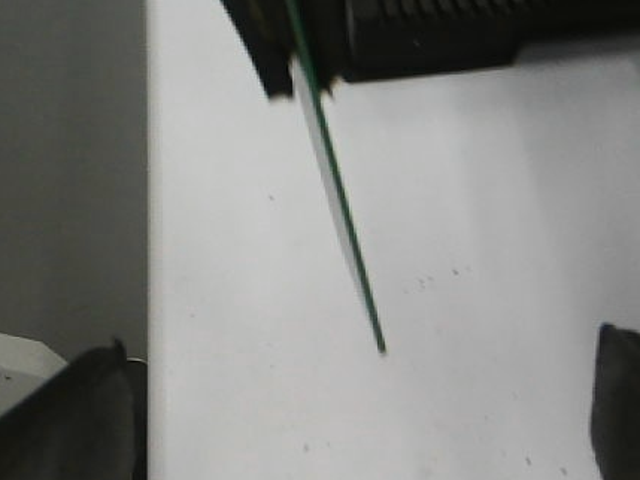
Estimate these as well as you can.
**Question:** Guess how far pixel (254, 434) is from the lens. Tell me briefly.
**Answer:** Roughly 12.2 inches.

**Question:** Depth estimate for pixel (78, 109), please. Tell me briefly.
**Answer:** Roughly 52.0 inches.

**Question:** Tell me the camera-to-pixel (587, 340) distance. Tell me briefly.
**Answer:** Its depth is about 12.8 inches.

